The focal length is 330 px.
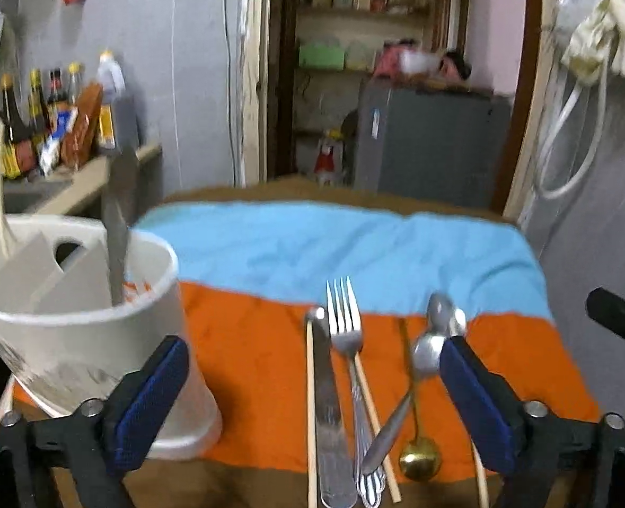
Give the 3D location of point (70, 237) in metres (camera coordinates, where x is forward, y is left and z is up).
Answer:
(0.155, 0.145, 0.009)

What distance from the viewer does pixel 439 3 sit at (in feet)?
4.415

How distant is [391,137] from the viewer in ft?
3.309

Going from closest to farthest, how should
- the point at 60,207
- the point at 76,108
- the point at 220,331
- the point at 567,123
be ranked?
the point at 220,331 → the point at 60,207 → the point at 76,108 → the point at 567,123

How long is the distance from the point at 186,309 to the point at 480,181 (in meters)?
1.167

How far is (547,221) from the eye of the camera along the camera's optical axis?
0.736m

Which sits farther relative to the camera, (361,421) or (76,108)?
(76,108)

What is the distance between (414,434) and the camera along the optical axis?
0.184m

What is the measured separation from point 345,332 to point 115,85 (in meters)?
0.695

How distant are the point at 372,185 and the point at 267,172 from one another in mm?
509

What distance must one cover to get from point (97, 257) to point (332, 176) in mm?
1583

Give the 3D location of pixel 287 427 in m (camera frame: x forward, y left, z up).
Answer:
(0.188, 0.016, -0.111)

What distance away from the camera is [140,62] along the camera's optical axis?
587 millimetres

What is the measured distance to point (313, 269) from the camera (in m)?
0.319

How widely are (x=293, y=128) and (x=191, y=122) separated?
4.316ft

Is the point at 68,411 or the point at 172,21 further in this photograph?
the point at 172,21

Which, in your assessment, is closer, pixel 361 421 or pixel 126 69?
pixel 361 421

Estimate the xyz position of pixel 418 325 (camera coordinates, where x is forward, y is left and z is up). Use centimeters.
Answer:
(26.9, -9.2, -6.2)

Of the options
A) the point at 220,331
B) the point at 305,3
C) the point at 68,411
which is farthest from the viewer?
the point at 305,3

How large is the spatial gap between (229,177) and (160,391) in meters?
0.724

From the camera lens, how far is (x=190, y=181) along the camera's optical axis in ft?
2.489

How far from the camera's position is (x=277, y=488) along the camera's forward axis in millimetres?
149

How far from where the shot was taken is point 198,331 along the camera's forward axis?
0.798 ft
